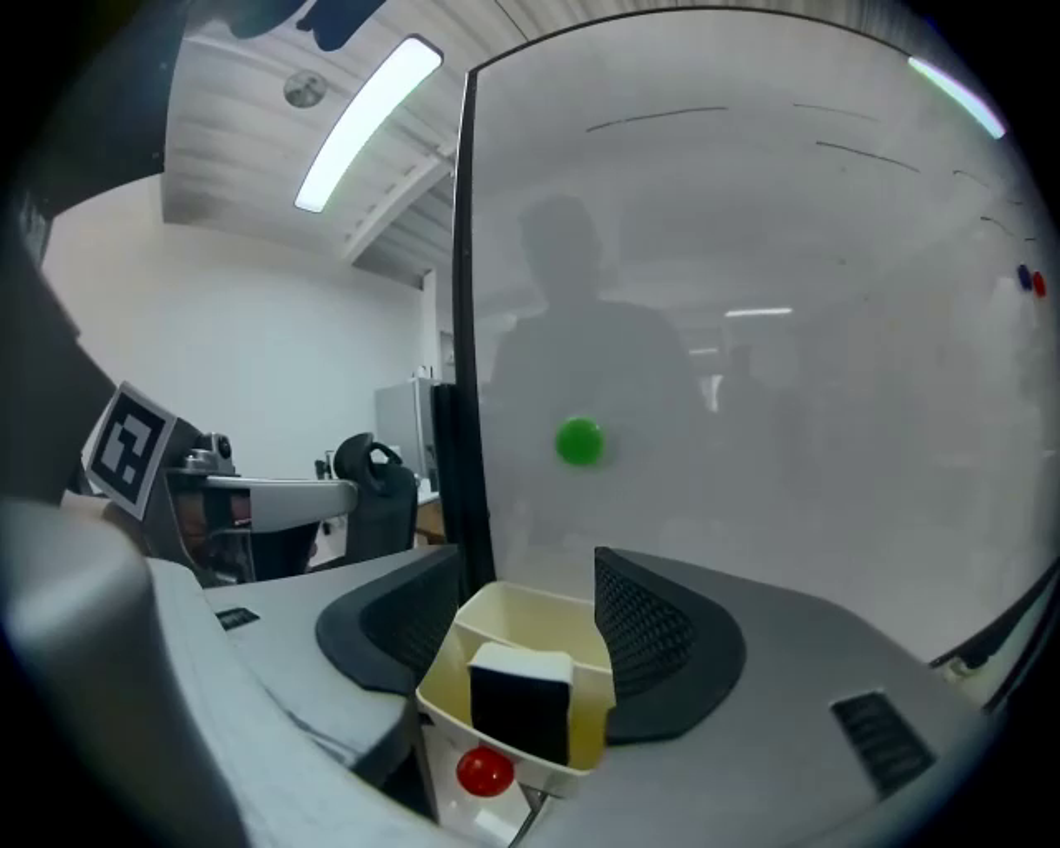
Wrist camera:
**Question:** Estimate depth: the green magnet at [577, 443]. [mm] A rough figure will do.
**Answer:** 151 millimeters

**Question:** Jaw opening for the green magnet at [577, 443]? [mm] A rough figure will do.
**Answer:** 30 millimeters

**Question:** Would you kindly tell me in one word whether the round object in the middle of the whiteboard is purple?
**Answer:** Green

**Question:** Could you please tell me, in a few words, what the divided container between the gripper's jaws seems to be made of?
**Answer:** Cream-coloured plastic

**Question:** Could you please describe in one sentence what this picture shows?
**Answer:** A wide-angle view shows a gripper's two dark, textured jaws around a cream container holding a black and white block, in front of a large whiteboard in a room with a white wall and a ceiling light.

